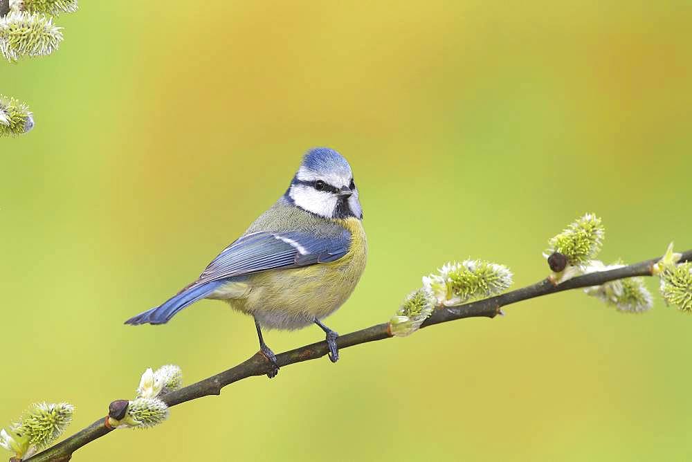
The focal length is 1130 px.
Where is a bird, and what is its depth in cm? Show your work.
Location: (289, 257)
Opposite edges: (127, 324), (358, 193)
Apparent span = √((358 - 127)² + (324 - 193)²) = 266 px
Physical span ≈ 10.5 cm
Depth = focal length · physical span / apparent span = 1130 · 10.5 / 266 = 44.6 cm
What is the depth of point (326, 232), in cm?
46.7
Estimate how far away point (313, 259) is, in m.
0.448
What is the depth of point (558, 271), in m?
0.333
